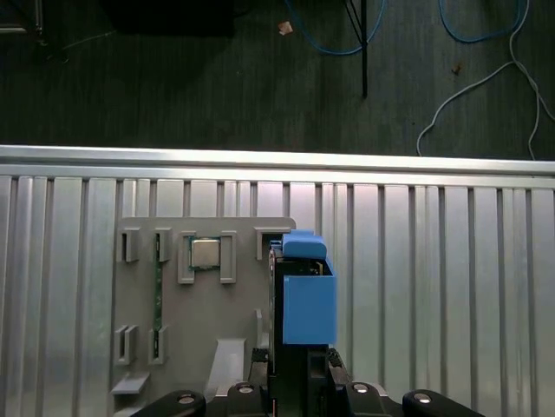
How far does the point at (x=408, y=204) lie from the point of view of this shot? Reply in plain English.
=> The z-distance from the camera to the point at (x=408, y=204) is 430mm.
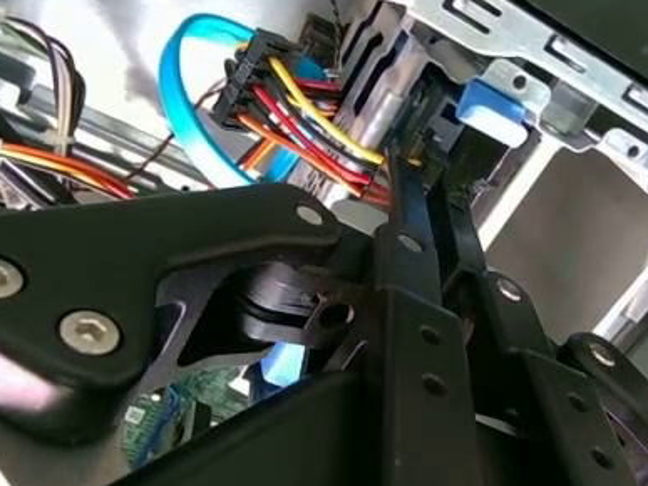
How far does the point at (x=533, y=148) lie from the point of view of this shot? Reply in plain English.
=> The z-distance from the camera to the point at (x=533, y=148) is 164mm.
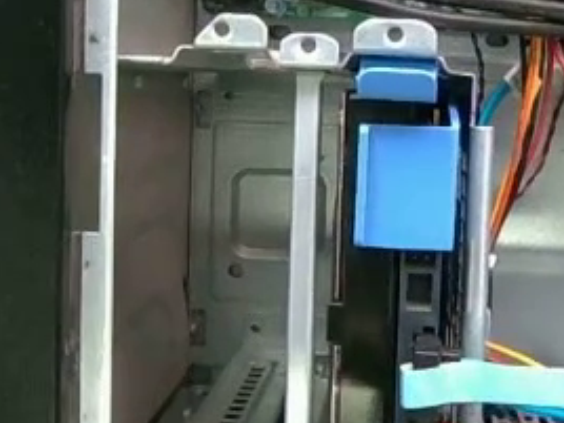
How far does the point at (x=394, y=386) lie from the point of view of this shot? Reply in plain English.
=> The z-distance from the camera to the point at (x=394, y=386) is 184mm.
